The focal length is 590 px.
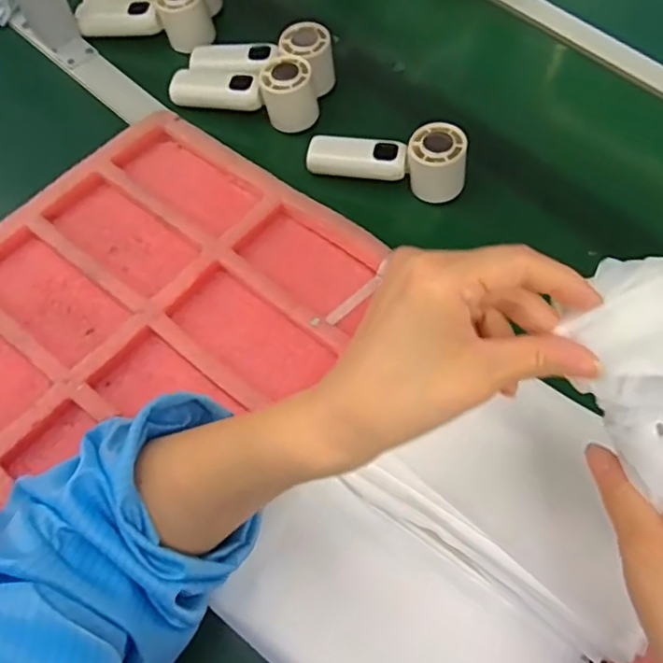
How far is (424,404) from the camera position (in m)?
0.252

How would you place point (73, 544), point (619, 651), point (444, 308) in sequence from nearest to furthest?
point (444, 308) < point (73, 544) < point (619, 651)

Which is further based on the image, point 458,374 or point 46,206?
point 46,206

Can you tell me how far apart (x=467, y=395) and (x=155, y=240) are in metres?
0.376

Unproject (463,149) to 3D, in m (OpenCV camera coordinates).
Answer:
(0.123, -0.170, 0.553)

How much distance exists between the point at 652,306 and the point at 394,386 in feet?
0.395

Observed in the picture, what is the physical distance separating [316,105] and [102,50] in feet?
0.876

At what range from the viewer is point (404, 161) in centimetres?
58.1

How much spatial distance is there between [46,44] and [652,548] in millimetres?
751

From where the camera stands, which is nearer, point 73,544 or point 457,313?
point 457,313

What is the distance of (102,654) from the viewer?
10.44 inches

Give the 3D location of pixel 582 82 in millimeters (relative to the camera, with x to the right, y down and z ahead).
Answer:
(852, -845, 2012)

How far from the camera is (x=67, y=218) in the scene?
1.826ft

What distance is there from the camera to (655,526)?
0.274 metres

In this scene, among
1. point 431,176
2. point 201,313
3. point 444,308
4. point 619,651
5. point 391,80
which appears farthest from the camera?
point 391,80

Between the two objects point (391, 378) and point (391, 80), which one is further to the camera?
point (391, 80)

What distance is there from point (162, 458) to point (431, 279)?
0.199 metres

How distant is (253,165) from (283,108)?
0.282 feet

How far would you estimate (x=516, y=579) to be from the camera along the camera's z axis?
39.1 centimetres

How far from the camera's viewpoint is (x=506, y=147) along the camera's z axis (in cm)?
74.7

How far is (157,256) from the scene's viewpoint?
0.538m

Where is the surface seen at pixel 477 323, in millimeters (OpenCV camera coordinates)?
(69, -4, 281)

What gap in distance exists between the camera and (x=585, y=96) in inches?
77.42
